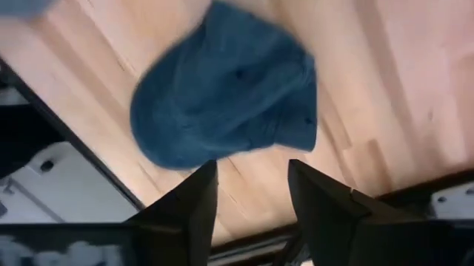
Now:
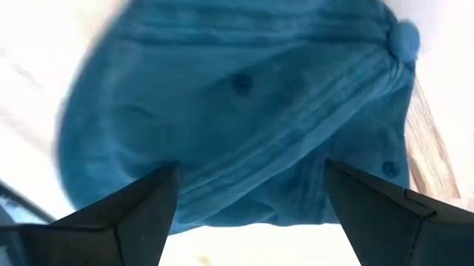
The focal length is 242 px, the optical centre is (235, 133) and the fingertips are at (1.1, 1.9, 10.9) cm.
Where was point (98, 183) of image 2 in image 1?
[161, 126]
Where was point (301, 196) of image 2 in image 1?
[264, 130]
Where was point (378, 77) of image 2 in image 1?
[297, 75]
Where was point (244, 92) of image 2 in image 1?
[240, 77]
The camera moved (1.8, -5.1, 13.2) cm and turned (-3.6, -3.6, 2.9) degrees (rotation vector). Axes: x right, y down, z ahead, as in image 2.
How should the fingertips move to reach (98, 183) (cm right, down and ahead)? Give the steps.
In image 1: (161, 126)
Lens distortion: small
Without the rotation = (161, 126) rotated by (3.6, 3.6, -2.9) degrees = (176, 114)
Parallax in x = 176 − 98 = 78 px
Pixels from centre = 176 − 235 = -59 px
Depth = (focal length × move right − pixels from centre × move ahead) / parallax = (242 × 1.8 − (-59) × 13.2) / 78 = (435.6 − (-778.8)) / 78 = 1214.4 / 78 = 15.6 cm
Right of the camera ≈ -9.0 cm
Down from the camera ≈ 3.3 cm
From the fingertips = (right, down, depth) − fingertips = (-9.0, 3.3, 15.6) − (1.1, 1.9, 10.9) = (-10.1, 1.4, 4.7) cm
Between the fingers? no
